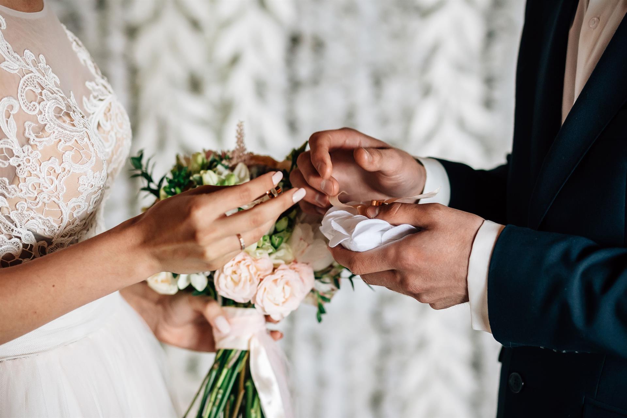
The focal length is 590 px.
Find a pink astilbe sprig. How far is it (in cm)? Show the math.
Pixel: (239, 147)
Edge pixels: (239, 162), (240, 121)
Span in pixels = √((240 - 239)² + (162 - 121)²) = 41 px
Actual span ≈ 5.1 cm
Distance = focal length · actual span / span in pixels = 590 · 5.1 / 41 = 73.4 cm
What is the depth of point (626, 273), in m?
0.51
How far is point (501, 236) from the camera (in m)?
0.56
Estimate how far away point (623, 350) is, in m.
0.52
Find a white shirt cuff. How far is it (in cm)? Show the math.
Pixel: (480, 274)
Edge pixels: (476, 329), (485, 220)
Span in pixels = √((485 - 476)² + (329 - 220)²) = 109 px
Actual span ≈ 10.5 cm
Distance = focal length · actual span / span in pixels = 590 · 10.5 / 109 = 56.8 cm
